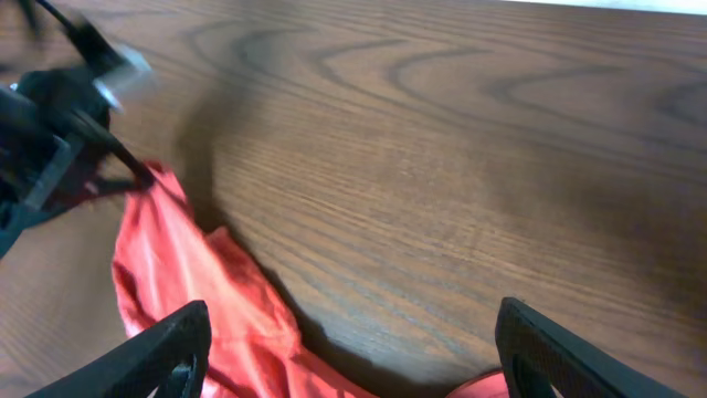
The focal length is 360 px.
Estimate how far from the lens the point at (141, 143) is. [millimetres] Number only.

440

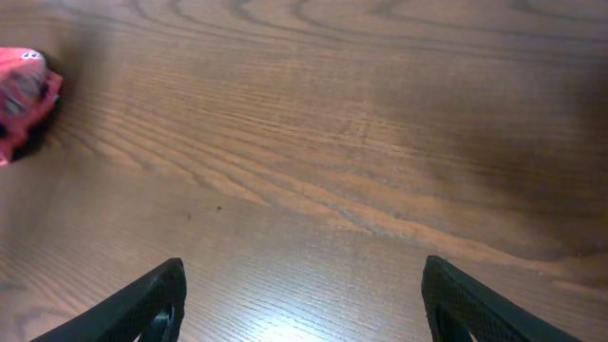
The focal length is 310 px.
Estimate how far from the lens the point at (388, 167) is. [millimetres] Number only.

294

